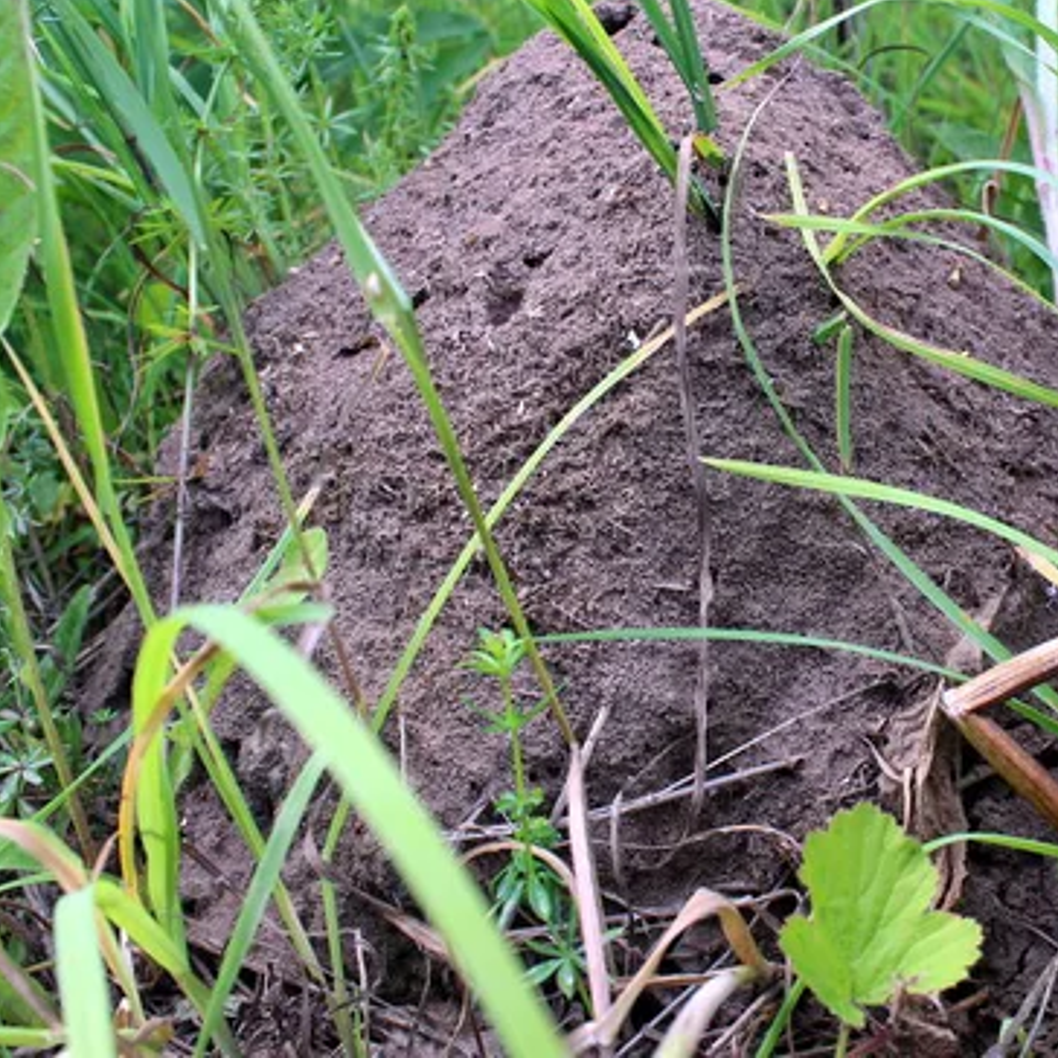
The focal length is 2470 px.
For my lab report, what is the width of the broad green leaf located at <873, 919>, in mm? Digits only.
40
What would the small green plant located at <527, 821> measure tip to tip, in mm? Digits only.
86
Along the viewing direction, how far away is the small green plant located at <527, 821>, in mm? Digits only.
574
